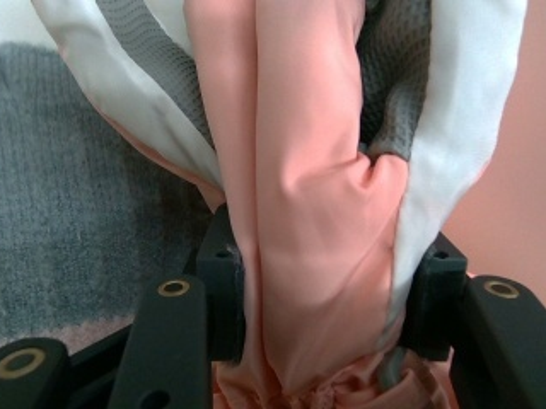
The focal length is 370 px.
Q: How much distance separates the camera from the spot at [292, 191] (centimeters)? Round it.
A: 7 cm
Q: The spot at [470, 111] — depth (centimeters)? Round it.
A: 7 cm
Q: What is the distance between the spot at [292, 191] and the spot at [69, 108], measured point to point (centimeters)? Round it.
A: 12 cm
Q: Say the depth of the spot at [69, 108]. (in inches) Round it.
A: 6 in
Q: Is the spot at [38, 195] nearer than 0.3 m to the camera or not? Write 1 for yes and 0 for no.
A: 1
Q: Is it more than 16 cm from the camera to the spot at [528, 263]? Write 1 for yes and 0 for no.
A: 1
